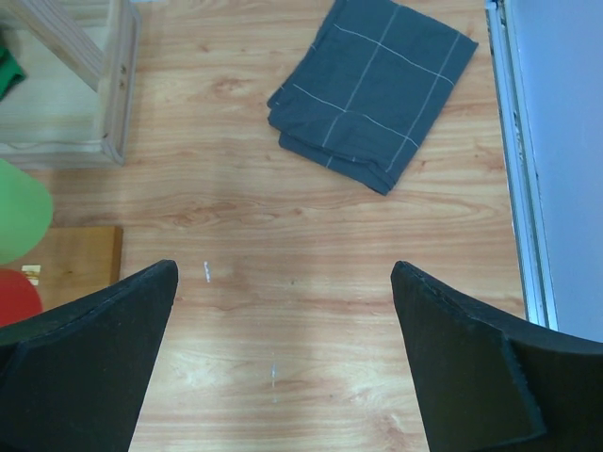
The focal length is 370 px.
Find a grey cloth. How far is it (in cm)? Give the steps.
Position in the image: (361, 103)
Edge pixels: (307, 53), (432, 124)
Size in pixels = √((432 - 307)² + (124 - 53)²) = 144 px
Real size ≈ 18.2 cm
Depth = focal length × real size / size in pixels = 370 × 18.2 / 144 = 46.8 cm
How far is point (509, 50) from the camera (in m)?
0.515
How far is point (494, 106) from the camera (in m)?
0.474
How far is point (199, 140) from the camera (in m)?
0.495
